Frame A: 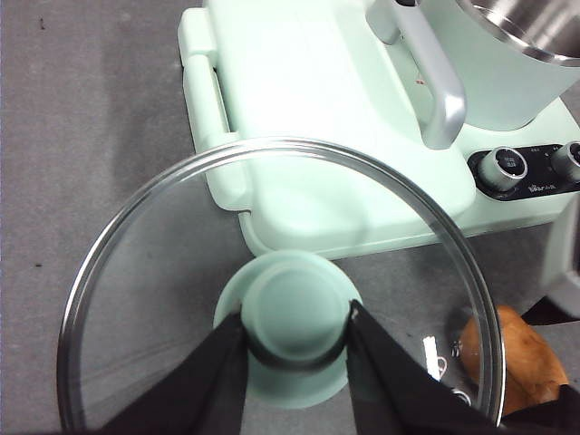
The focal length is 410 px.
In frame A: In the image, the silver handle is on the right.
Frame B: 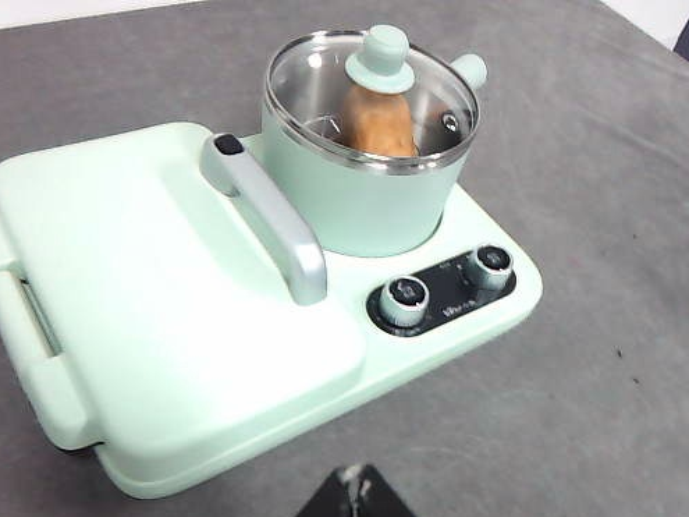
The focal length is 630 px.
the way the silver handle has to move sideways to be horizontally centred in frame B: right.
